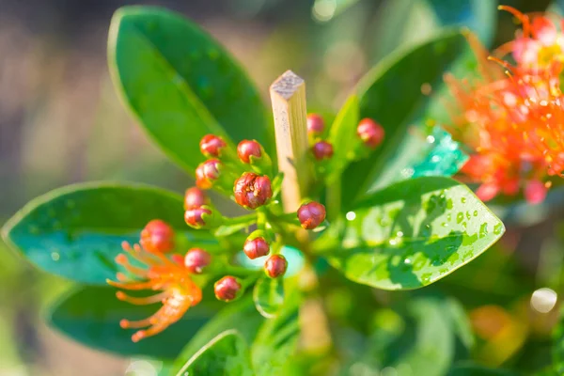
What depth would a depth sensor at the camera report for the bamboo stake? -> roughly 22.6 cm
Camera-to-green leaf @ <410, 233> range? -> roughly 23.9 cm
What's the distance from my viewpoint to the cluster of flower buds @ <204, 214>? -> roughly 23.5 cm
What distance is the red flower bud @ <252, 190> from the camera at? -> roughly 22.5 cm
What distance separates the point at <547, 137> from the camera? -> roughly 25.2 cm
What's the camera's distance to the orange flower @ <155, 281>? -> roughly 26.0 cm
